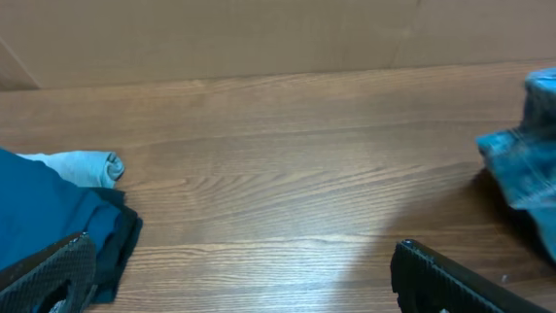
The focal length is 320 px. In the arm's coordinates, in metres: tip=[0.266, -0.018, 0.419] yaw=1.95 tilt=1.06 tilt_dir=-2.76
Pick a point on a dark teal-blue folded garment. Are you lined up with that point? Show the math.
Dark teal-blue folded garment: at (13, 217)
Spot straight below the gripper: below the picture
Error right in the picture ≈ -0.300 m
Error up in the picture ≈ 0.119 m
Picture right, in the arm's axes = (cos(yaw), sin(yaw)) = (cos(1.95), sin(1.95)) = (-0.370, 0.929)
Picture up, in the arm's axes = (-sin(yaw), cos(yaw)) = (-0.929, -0.370)
Move = error right * picture right + error up * picture up = -0.300 * (-0.370, 0.929) + 0.119 * (-0.929, -0.370) = (0.000, -0.323) m
New position = tip + move = (0.266, -0.018) + (0.000, -0.323) = (0.266, -0.341) m
Length of the move = sqrt(0.000^2 + (-0.323)^2) = 0.323 m
Lined up (within 0.02 m)? 0.323 >= 0.02, so no
